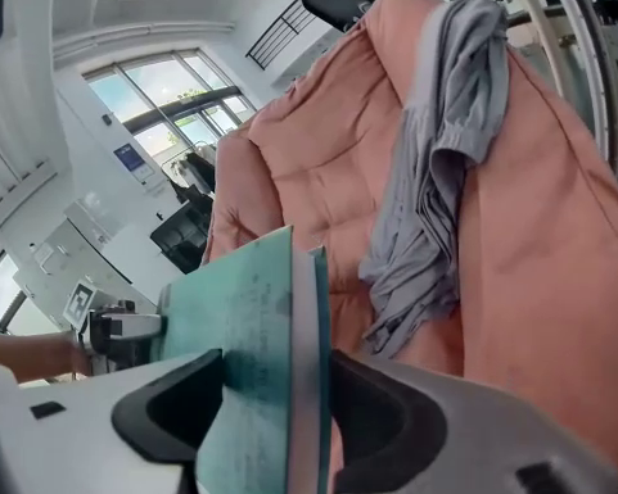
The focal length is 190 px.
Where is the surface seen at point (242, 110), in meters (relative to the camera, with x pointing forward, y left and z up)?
(4.253, 1.583, 3.576)

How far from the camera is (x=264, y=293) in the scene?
95 mm

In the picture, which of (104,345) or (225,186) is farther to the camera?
(225,186)

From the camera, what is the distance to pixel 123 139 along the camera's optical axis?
1.966 metres

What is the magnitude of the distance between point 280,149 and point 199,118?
4.505 meters

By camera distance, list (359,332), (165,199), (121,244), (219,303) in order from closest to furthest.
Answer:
(219,303)
(359,332)
(121,244)
(165,199)

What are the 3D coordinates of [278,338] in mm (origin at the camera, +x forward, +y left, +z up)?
(84, 13, -43)

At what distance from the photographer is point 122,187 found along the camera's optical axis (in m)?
1.920

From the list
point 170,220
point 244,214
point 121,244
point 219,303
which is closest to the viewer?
point 219,303

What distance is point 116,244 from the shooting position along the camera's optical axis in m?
1.496

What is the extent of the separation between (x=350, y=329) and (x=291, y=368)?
0.298 meters

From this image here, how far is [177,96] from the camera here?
2977 millimetres

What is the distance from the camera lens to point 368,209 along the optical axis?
1.238 ft

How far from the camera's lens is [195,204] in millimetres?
2536

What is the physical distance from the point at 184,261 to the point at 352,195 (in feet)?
7.803

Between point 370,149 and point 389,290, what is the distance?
258mm

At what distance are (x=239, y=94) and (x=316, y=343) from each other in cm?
618.1

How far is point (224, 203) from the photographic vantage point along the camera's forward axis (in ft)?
1.546

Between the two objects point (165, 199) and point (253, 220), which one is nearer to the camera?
point (253, 220)

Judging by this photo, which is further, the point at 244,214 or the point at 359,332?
the point at 244,214

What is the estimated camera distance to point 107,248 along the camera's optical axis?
1413 mm

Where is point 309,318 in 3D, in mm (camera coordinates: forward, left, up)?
(94, -1, -36)

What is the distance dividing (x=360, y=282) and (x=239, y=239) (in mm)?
293
